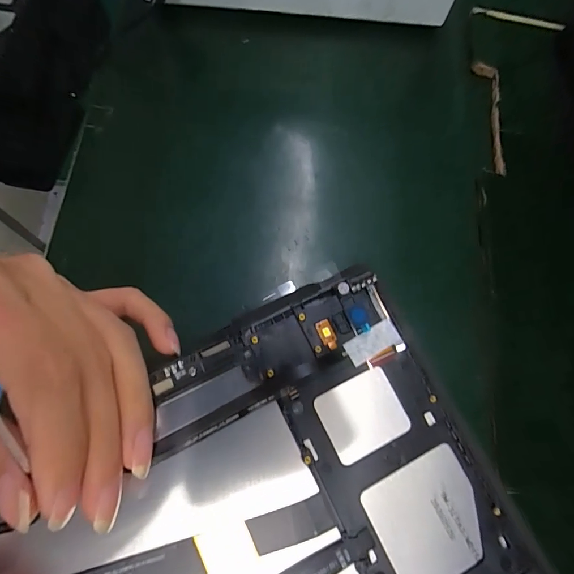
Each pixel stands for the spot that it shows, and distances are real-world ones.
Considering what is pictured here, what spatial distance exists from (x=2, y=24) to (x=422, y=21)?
44.4cm

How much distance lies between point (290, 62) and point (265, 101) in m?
0.053

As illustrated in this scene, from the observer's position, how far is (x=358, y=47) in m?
0.398

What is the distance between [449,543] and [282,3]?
1.445 feet

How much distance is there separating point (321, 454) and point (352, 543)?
3.1 cm

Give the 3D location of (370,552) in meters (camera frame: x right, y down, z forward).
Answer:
(0.030, 0.096, 0.134)

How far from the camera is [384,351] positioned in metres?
0.152

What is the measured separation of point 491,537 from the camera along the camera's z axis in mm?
141

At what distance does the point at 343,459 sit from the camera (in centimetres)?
14.3

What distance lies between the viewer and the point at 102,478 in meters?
0.113

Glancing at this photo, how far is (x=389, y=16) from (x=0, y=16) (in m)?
0.416

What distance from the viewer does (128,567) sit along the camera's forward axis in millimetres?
127

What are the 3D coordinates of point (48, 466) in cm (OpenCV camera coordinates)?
(-6.6, 5.0, 10.3)

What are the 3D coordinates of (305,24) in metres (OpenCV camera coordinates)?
(0.019, -0.271, 0.384)

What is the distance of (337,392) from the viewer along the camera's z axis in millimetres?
149

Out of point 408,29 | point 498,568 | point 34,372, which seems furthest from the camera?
point 408,29

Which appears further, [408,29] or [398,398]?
[408,29]

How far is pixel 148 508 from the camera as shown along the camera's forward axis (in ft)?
0.513

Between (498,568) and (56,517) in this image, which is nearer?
(56,517)

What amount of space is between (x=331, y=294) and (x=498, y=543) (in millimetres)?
113

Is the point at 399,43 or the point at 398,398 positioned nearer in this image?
the point at 398,398

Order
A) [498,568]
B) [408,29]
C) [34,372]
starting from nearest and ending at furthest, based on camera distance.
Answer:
1. [34,372]
2. [498,568]
3. [408,29]

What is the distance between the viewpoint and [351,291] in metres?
0.156
